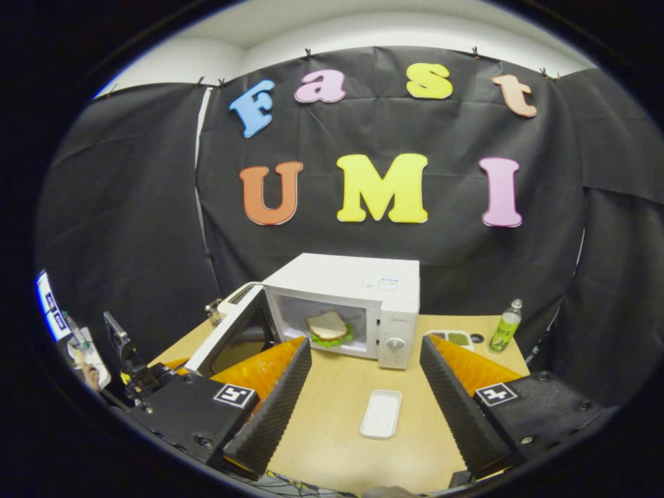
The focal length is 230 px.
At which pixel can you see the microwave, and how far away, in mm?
(356, 303), 492 mm

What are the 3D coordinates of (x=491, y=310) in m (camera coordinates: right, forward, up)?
(0.688, 0.751, -0.308)

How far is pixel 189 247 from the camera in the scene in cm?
98.2

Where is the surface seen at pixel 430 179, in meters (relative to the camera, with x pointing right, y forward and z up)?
(0.361, 0.736, 0.301)

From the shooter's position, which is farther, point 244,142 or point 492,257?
point 244,142

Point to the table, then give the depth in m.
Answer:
(334,415), 0.364 m

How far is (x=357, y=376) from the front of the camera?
487 millimetres

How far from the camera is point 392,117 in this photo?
713mm

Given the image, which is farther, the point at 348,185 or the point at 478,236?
the point at 348,185

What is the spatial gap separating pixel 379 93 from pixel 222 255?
3.873 ft

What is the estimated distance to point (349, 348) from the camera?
56.6 centimetres

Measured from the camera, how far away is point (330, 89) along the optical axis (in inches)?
28.97

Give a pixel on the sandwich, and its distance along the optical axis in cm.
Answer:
(328,328), 64.4 cm

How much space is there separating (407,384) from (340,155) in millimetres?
925

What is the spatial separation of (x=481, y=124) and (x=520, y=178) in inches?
11.15

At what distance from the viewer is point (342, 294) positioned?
1.668 ft

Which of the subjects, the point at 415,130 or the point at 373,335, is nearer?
the point at 373,335

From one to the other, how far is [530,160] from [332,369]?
107.3 centimetres

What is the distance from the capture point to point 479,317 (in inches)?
25.48

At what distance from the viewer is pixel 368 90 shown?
0.697 m
